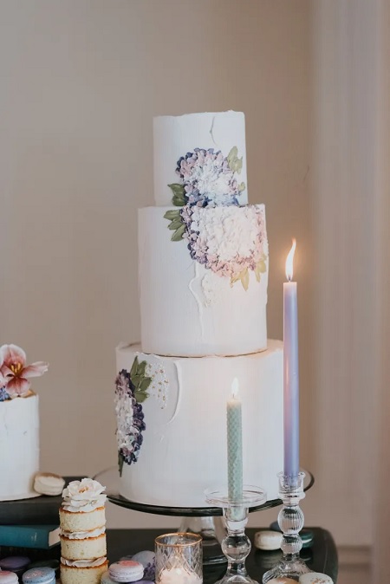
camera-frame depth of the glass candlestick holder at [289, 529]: 5.9 ft
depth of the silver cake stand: 6.1 ft
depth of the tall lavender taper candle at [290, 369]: 5.9 ft
